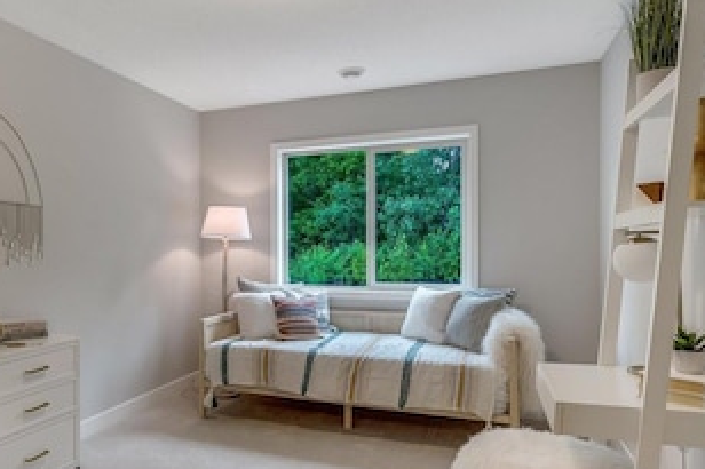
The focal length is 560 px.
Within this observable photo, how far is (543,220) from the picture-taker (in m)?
4.34

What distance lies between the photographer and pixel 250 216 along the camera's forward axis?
4.71 m

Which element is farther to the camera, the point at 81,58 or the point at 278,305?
the point at 278,305

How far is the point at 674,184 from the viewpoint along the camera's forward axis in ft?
5.84

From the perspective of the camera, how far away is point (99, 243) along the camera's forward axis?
3.34 meters

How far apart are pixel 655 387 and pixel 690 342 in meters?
0.26

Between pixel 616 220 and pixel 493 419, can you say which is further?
pixel 493 419

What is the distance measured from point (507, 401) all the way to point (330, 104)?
2525 mm

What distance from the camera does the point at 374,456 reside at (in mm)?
3294

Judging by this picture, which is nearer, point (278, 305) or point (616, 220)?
point (616, 220)

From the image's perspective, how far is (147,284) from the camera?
153 inches

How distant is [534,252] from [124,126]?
2974mm

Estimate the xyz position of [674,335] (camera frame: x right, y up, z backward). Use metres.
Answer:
(0.82, -0.28, -1.79)

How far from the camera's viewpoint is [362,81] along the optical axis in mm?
4322

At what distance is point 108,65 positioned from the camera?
343 centimetres

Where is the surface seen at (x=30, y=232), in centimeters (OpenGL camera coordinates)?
(-176, 2, -274)

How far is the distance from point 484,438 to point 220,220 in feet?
8.78

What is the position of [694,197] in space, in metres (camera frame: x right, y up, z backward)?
(0.91, 0.10, -1.91)

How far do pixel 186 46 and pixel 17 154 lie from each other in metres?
1.20

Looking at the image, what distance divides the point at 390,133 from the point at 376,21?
1.42 meters

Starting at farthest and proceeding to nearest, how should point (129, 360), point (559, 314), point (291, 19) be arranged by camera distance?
point (559, 314) > point (129, 360) > point (291, 19)

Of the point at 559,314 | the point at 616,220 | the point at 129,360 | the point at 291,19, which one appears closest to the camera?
the point at 616,220

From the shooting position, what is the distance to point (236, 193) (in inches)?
186
